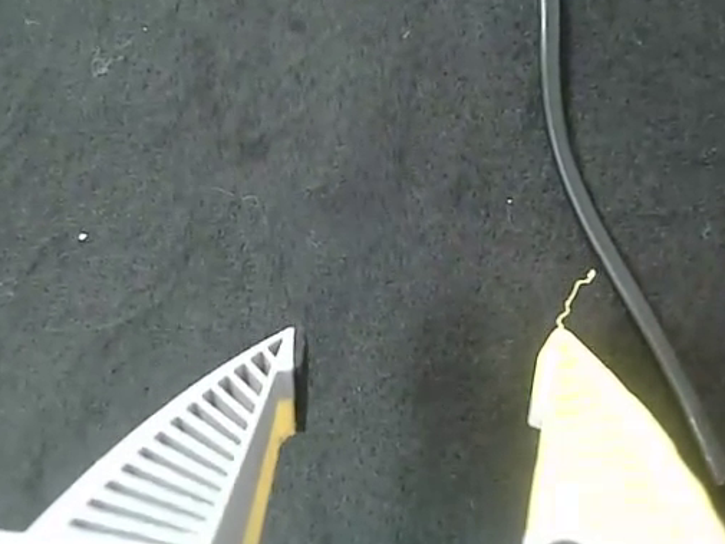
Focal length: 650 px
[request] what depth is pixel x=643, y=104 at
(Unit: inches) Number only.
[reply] 6.3
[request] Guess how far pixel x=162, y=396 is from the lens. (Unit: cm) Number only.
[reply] 17.1
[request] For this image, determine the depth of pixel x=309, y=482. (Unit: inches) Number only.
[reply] 6.3
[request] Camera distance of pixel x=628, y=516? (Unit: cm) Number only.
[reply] 8.7
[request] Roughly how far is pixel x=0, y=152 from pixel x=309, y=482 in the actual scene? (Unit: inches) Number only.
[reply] 5.4
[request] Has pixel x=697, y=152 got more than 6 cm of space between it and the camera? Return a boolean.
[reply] true
